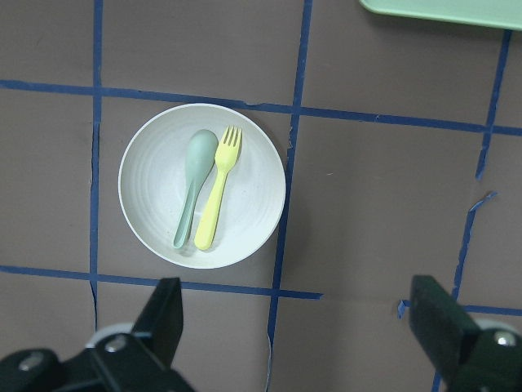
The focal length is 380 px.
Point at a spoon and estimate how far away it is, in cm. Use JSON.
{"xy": [201, 147], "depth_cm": 44.9}
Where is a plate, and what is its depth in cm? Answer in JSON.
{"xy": [151, 179], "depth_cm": 46.2}
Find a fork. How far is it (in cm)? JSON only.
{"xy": [227, 151], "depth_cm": 44.9}
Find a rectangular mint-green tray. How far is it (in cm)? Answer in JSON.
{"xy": [502, 14], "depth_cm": 43.7}
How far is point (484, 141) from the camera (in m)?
0.466
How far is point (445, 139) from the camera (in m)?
0.465
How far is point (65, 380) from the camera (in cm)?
9.5
